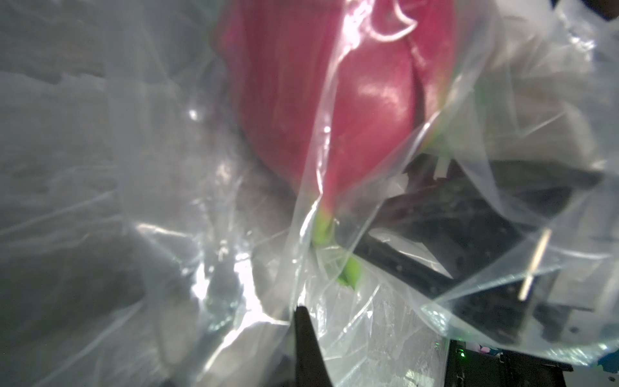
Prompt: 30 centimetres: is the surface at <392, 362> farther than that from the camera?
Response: no

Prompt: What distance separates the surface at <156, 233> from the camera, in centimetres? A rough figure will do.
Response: 8

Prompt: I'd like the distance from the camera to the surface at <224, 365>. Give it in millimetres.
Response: 97

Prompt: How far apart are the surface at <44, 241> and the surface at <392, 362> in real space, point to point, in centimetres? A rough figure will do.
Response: 27

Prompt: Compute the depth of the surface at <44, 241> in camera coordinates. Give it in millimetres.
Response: 62

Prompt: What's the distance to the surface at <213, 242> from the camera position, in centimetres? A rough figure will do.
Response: 10

